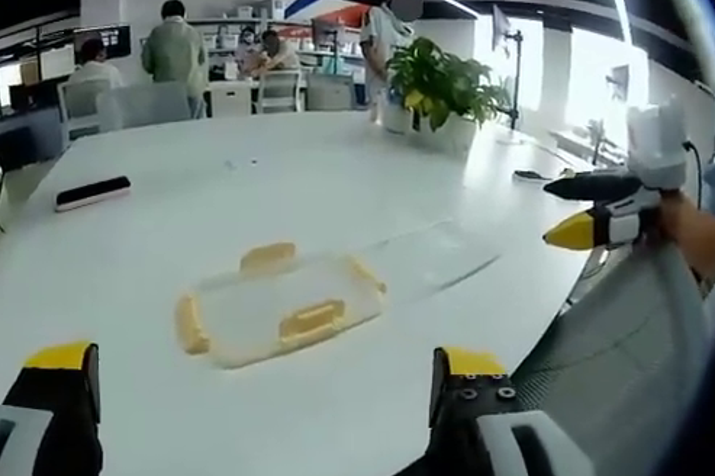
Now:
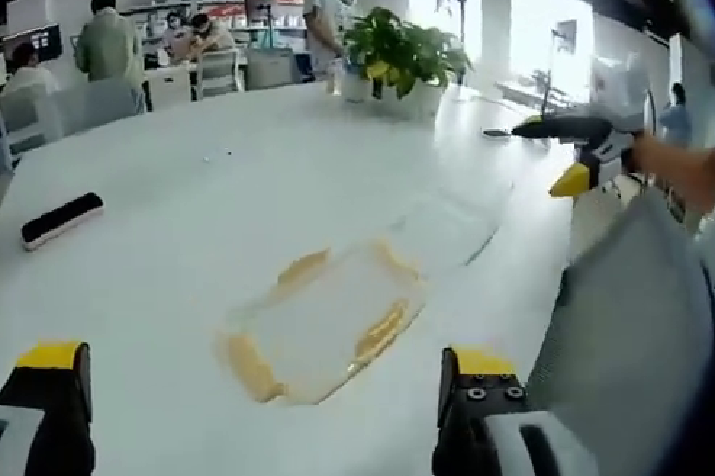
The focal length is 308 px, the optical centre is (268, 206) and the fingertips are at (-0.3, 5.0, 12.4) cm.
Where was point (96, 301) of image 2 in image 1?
[97, 260]
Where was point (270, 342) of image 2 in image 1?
[216, 311]
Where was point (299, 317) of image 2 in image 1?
[250, 297]
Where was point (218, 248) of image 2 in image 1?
[210, 235]
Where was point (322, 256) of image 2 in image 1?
[288, 250]
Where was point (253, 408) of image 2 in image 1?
[180, 358]
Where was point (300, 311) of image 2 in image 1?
[253, 293]
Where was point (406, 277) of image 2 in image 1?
[369, 287]
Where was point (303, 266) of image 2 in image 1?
[267, 256]
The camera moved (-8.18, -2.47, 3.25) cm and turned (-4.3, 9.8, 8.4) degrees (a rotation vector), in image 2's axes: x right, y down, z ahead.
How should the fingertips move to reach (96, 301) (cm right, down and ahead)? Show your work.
Same point in image 1: (97, 260)
Lens distortion: large, but it mostly cancels out here
Corrected for the turn = (97, 260) rotated by (4.3, -9.8, -8.4) degrees = (33, 272)
Disparity in x = 33 − 96 = -63 px
Pixels from centre = 33 − 268 = -235 px
Depth = (focal length × move right − pixels from centre × move ahead) ÷ disparity = (308 × (-8.18) − (-235) × 3.25) ÷ (-63) = (-2519.44 − (-763.75)) ÷ (-63) = -1755.69 ÷ (-63) = 27.9 cm
Right of the camera ≈ -18.2 cm
Down from the camera ≈ 10.0 cm
From the fingertips = (right, down, depth) − fingertips = (-18.2, 10.0, 27.9) − (-0.3, 5.0, 12.4) = (-17.9, 5.0, 15.5) cm
Would closing now pinch that exact spot? no
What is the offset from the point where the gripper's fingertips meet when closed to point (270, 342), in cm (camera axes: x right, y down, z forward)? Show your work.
Same point in image 1: (216, 311)
Lens distortion: small
Corrected for the turn = (216, 311) rotated by (4.3, -9.8, -8.4) degrees = (177, 300)
Disparity in x = 177 − 270 = -93 px
Pixels from centre = 177 − 268 = -91 px
Depth = (focal length × move right − pixels from centre × move ahead) ÷ disparity = (308 × (-8.18) − (-91) × 3.25) ÷ (-93) = (-2519.44 − (-295.75)) ÷ (-93) = -2223.69 ÷ (-93) = 23.9 cm
Right of the camera ≈ 0.2 cm
Down from the camera ≈ 11.4 cm
From the fingertips = (right, down, depth) − fingertips = (0.2, 11.4, 23.9) − (-0.3, 5.0, 12.4) = (0.5, 6.4, 11.5) cm
Would closing now pinch that exact spot? no
